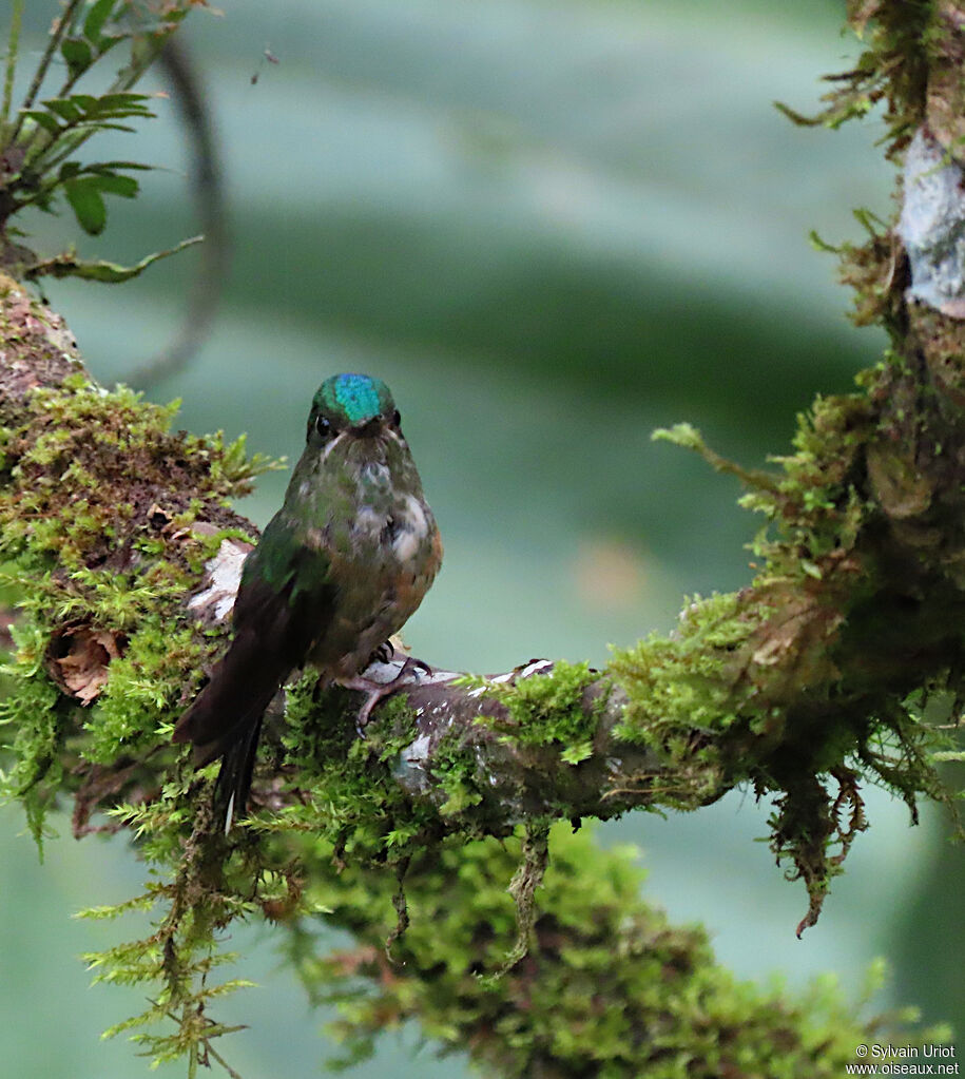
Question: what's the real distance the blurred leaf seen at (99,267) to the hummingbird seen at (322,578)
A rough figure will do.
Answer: 13 cm

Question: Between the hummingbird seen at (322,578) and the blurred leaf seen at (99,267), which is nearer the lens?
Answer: The hummingbird

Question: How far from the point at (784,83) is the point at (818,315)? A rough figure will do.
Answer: 7 cm

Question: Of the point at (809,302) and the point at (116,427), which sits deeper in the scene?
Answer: The point at (809,302)

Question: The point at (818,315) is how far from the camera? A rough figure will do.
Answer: 48 cm

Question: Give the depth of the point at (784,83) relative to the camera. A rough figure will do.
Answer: 49 cm

